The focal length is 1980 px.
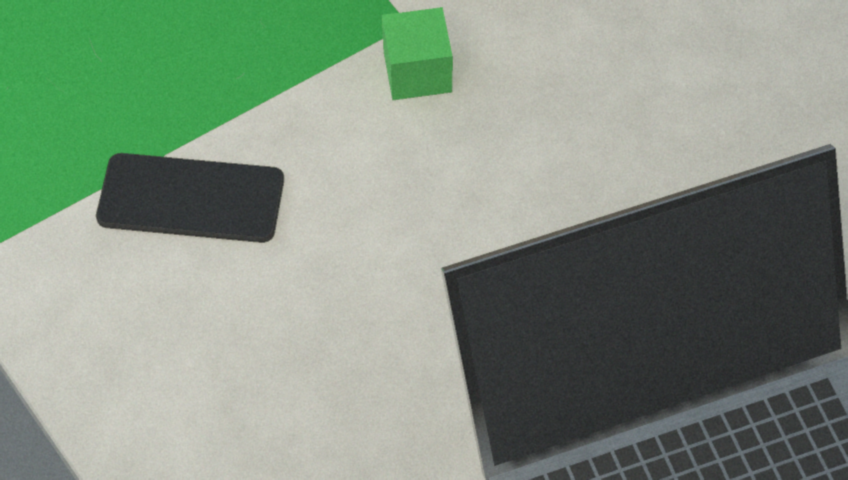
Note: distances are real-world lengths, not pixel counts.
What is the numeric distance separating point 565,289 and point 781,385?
22.2cm

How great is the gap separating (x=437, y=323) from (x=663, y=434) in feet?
0.689

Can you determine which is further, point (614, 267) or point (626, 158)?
point (626, 158)

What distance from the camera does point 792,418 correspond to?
1.582 m

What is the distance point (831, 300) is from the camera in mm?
1579

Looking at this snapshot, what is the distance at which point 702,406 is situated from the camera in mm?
1589

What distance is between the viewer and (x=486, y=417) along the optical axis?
5.021ft

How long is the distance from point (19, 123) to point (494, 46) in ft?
1.408

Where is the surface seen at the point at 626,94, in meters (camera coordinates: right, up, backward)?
(0.180, 0.129, -1.763)

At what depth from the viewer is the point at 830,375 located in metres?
1.603

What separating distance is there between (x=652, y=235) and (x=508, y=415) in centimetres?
18.0

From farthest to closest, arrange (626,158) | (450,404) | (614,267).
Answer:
(626,158), (450,404), (614,267)

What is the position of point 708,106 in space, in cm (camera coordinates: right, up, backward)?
(25.2, 11.8, -175.6)

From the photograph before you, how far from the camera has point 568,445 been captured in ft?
5.143

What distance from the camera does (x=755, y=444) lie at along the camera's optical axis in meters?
1.570

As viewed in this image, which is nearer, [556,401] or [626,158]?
[556,401]

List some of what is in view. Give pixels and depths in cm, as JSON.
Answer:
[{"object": "cube", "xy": [417, 53], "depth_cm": 172.1}]

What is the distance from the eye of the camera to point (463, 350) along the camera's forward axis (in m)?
1.496
